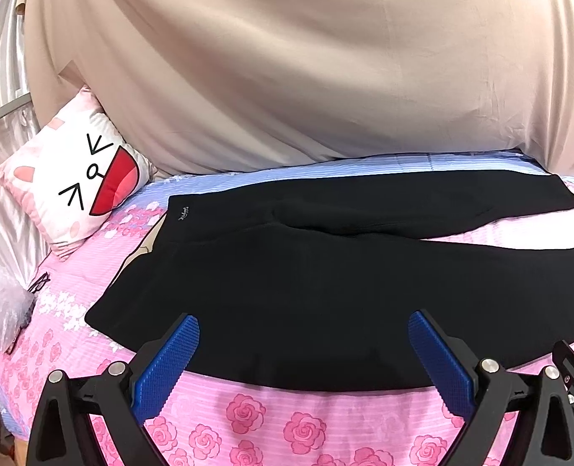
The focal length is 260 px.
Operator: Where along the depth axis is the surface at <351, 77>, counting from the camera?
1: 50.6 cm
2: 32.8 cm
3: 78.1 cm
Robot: 2
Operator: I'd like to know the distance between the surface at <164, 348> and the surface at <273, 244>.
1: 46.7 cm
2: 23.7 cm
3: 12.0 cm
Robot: 2
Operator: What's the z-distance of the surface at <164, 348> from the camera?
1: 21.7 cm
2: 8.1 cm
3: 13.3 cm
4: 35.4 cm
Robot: 2
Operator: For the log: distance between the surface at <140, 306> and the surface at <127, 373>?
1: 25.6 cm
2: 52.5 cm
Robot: 1
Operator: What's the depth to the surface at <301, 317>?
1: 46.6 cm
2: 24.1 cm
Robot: 2
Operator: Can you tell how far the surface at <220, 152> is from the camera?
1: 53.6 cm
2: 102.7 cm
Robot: 1
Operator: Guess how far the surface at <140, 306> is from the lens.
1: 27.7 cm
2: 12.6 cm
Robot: 1
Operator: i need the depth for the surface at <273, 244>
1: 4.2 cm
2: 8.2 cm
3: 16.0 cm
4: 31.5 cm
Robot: 4
